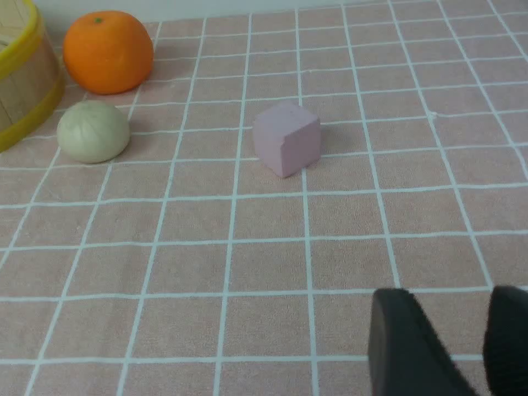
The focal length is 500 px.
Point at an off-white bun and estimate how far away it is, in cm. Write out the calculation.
Location: (93, 131)
Endpoints: (56, 132), (130, 132)
Size in the image = 130 - 56 = 74 px
Actual size ≈ 5.3 cm
Distance = focal length × actual size / size in the image = 500 × 5.3 / 74 = 35.8 cm
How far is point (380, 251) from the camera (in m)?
0.296
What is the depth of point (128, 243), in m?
0.322
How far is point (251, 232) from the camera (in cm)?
31.7
